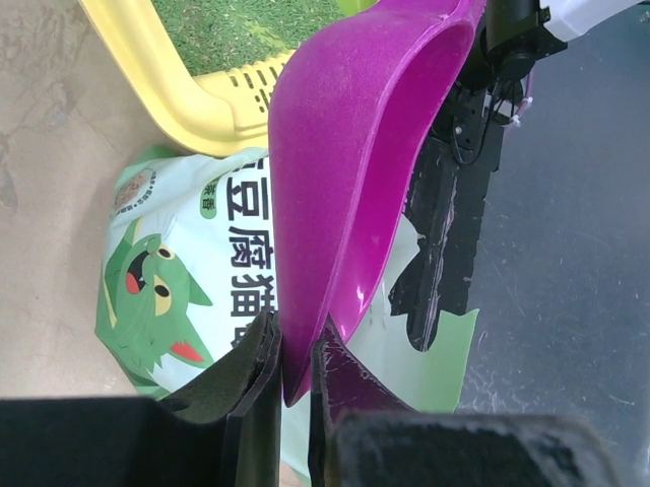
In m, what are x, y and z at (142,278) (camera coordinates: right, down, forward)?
(-0.120, 0.023, 0.285)

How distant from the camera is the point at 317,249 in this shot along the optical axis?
105 millimetres

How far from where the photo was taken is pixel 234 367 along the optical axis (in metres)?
0.092

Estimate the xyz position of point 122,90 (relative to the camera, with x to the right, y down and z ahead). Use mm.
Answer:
(-190, -144, 408)

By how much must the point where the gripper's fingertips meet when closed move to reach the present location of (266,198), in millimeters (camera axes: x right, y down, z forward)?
(-27, -54, 118)

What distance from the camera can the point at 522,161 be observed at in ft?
1.920

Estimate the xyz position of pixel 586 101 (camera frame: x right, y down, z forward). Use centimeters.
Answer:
(38.7, -20.9, 64.4)

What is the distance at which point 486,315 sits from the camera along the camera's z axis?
21.34 inches

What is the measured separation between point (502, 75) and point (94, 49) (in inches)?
16.27

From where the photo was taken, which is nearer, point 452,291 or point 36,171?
point 36,171

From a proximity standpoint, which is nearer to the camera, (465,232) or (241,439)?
(241,439)

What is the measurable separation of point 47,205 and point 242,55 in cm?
23.6

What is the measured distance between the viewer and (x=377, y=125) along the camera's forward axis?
9.7cm

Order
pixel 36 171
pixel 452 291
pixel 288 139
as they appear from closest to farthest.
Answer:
pixel 288 139 < pixel 36 171 < pixel 452 291

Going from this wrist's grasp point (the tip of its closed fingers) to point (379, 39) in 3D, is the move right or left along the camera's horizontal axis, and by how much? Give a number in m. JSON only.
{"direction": "right", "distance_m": 0.021}

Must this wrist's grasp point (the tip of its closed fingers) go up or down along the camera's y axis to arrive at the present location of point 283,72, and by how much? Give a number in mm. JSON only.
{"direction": "up", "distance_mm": 71}

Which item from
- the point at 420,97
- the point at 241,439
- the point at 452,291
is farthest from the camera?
the point at 452,291

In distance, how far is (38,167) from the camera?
376 mm

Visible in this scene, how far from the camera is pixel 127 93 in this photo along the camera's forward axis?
40.9cm

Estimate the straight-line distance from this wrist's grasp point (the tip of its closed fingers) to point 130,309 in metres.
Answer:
0.189

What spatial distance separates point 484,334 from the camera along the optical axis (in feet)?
1.768

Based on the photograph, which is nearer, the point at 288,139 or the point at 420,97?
the point at 288,139

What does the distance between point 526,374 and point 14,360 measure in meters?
0.561

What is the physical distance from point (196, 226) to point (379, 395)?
0.710 feet

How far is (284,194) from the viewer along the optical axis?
0.363ft

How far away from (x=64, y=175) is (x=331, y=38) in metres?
0.362

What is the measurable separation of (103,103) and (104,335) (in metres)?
0.221
